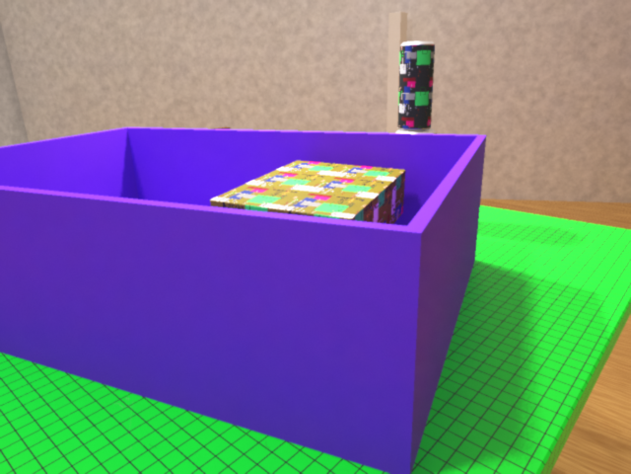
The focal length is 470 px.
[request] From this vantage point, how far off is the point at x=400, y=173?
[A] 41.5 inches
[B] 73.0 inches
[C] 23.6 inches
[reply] C
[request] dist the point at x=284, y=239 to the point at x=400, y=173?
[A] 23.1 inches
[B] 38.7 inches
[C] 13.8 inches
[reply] C
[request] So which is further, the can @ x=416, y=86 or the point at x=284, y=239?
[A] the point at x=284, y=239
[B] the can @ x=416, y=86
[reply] B
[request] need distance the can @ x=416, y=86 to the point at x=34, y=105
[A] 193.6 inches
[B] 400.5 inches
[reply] A
